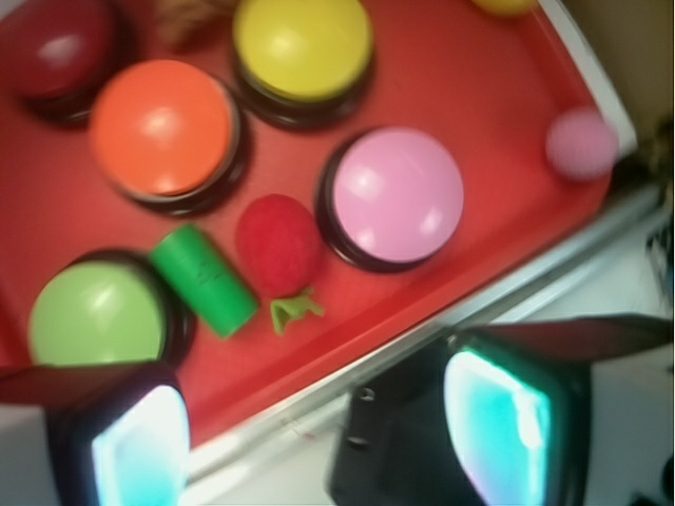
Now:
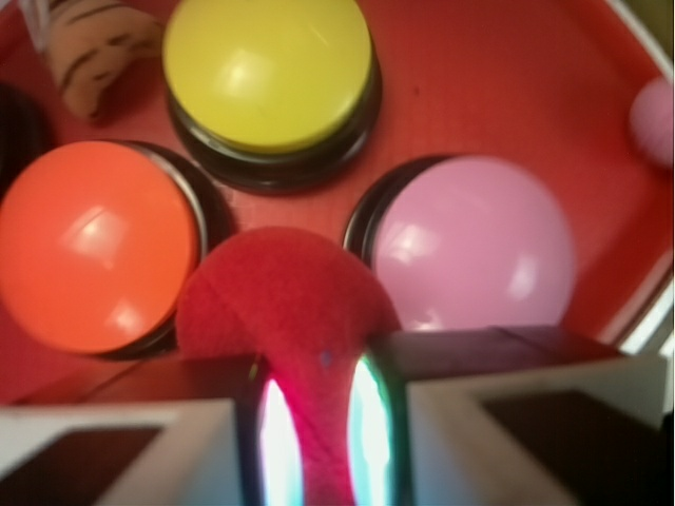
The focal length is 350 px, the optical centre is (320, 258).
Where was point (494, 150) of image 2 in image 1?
[441, 136]
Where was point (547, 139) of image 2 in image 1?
[481, 138]
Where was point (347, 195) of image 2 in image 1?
[332, 140]
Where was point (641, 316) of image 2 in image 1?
[513, 270]
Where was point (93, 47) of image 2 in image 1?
[195, 2]
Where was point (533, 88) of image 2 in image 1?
[482, 100]
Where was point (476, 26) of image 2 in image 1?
[453, 47]
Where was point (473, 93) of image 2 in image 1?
[437, 94]
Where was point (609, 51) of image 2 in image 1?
[551, 86]
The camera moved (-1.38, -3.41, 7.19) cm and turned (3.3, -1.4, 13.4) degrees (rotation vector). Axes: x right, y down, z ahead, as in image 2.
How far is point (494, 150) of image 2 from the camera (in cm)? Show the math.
Match in image 1: (441, 136)
Lens distortion: small
With the camera's turn undone = (441, 136) rotated by (-3.3, 1.4, -13.4) degrees = (419, 132)
Parallax in x = 419 - 494 = -75 px
Pixels from centre = 419 - 320 = 99 px
Depth = (focal length * move right - pixels from centre * move ahead) / parallax = (350 * (-1.38) - 99 * 7.19) / (-75) = (-483 - 711.81) / (-75) = -1194.81 / (-75) = 15.9 cm
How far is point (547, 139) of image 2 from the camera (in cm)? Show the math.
Match in image 1: (481, 138)
Lens distortion: too large to triangulate
Depth by eye ~ 15.6 cm
